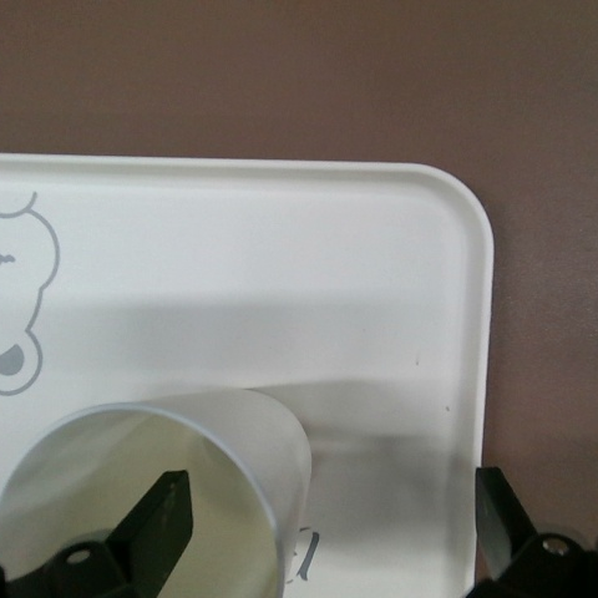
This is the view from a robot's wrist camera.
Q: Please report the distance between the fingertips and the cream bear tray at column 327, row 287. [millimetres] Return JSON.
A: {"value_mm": 74}
